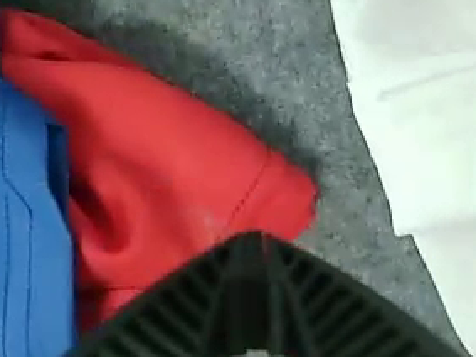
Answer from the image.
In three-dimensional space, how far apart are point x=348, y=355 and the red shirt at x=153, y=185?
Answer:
about 11.5 centimetres
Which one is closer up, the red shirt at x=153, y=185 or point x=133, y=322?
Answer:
point x=133, y=322
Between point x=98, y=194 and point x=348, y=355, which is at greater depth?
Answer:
point x=98, y=194
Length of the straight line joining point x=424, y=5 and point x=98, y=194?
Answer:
about 11.1 centimetres
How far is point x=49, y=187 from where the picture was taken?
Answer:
about 20.1 centimetres
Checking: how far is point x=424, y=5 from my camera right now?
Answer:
about 22.5 centimetres
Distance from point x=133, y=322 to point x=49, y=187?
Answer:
about 10.0 centimetres
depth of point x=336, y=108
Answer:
about 23.3 centimetres
